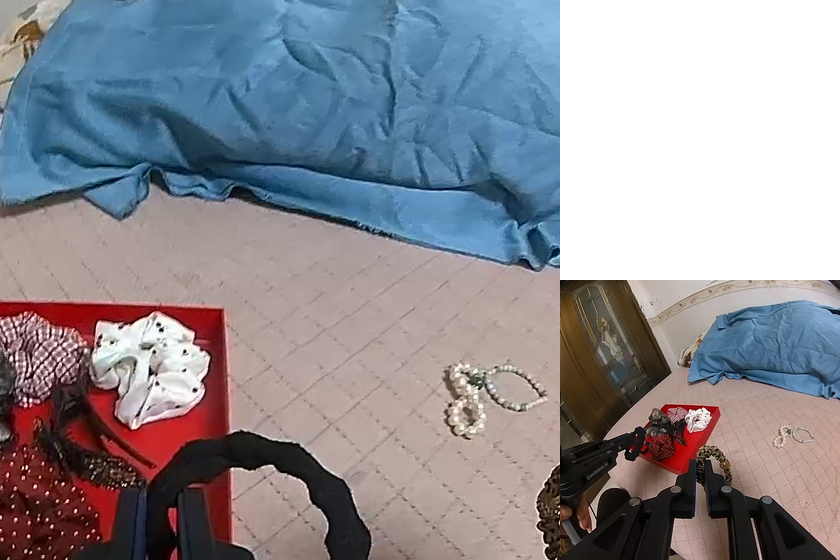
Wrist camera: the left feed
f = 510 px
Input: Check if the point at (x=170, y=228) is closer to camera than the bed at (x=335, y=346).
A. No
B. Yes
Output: A
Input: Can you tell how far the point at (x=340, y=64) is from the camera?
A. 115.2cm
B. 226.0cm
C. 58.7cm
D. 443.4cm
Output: C
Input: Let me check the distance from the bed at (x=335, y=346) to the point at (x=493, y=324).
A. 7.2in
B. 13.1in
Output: A
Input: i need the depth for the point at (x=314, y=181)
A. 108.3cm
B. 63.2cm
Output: B
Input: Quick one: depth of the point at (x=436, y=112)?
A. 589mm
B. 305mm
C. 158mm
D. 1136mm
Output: A
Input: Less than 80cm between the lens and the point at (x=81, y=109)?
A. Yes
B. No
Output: A
